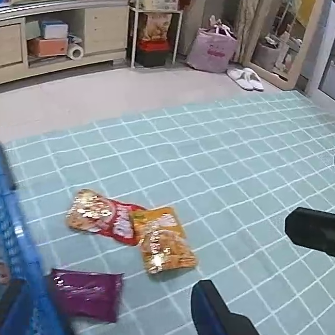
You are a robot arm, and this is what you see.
**i need the depth for the snack packets seen at (159, 239)
(Unit: centimeters) Round it. Digits only.**
34

**camera to the surface at (11, 296) distance pls
(Unit: centimeters) Round it. Digits only.**
9

**At what distance from the camera does the surface at (67, 101) appear (centimeters)? Round it. Digits only.**
137

**what depth is the surface at (314, 104) at
(Unit: centimeters) Round it. Digits only.**
77

**Give an estimate of the distance between the snack packets seen at (159, 239) and the surface at (292, 185). (Unit: centimeters) Round it. Digits only.**
25

**Does the gap between the lens and the surface at (26, 174) exceed 20 cm?**
yes

